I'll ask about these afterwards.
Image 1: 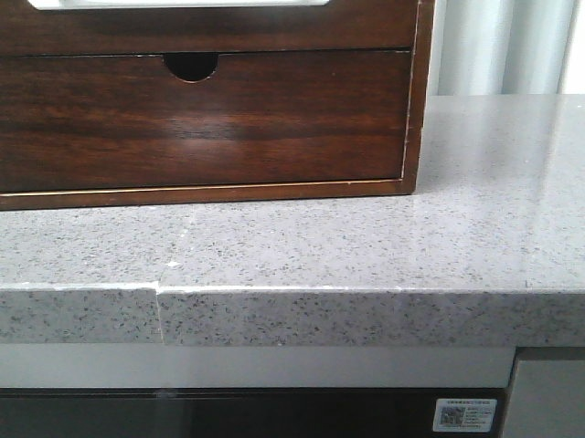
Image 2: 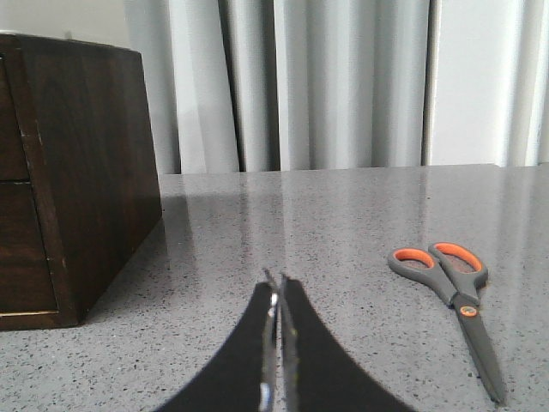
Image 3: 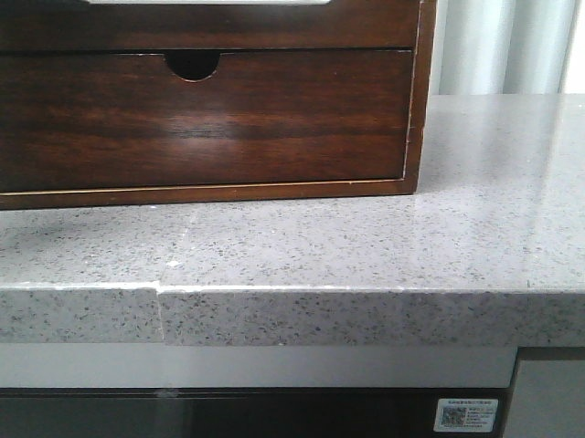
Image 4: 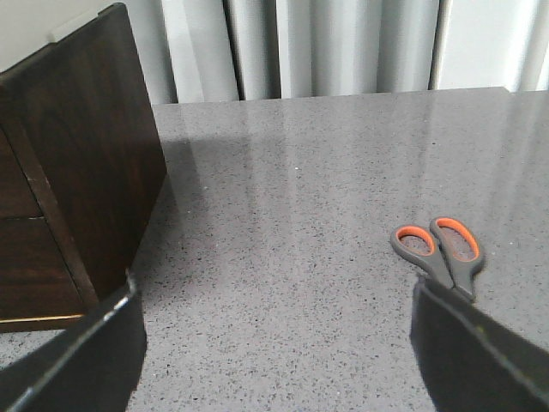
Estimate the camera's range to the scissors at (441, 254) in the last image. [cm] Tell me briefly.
Depth: 38 cm.

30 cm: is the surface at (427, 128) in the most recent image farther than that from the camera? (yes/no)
yes

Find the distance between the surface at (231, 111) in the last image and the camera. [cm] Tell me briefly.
About 71 cm.

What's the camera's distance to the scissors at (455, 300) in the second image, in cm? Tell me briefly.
32 cm.

